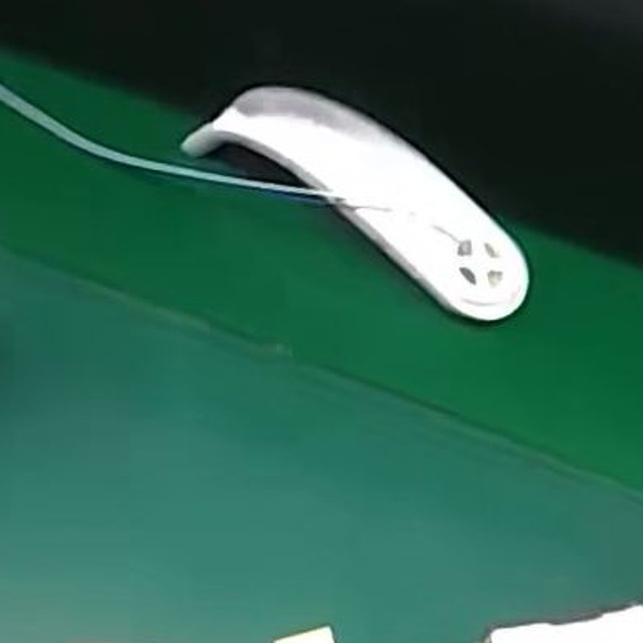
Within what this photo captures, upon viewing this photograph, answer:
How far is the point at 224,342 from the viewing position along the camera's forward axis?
1.696ft

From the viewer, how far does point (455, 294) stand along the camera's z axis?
0.53m

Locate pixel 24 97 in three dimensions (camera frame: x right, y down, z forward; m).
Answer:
(-0.174, -0.131, 0.610)

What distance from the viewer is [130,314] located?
0.52 metres

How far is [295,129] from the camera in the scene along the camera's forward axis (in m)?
0.58

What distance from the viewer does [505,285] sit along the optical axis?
0.53m

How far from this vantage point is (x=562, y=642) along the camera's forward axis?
36.7 centimetres

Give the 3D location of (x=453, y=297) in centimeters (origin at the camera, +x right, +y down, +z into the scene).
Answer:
(6.6, -1.3, 52.9)

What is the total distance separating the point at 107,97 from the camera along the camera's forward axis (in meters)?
0.62

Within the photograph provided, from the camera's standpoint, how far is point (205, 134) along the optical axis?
1.908ft

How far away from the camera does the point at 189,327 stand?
520 mm
